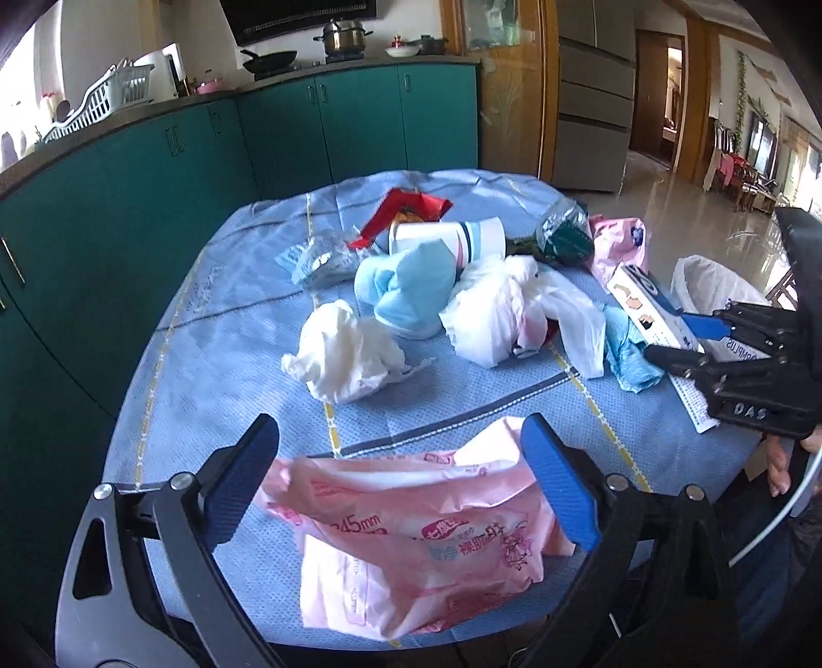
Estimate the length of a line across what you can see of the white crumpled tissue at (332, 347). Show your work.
True span ≈ 5.7 cm
Edges: (304, 323), (380, 388)
Span in the image = √((380 - 304)² + (388 - 323)²) = 100 px
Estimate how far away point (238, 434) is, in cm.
17.9
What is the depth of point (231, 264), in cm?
33.3
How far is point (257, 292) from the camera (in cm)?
28.7
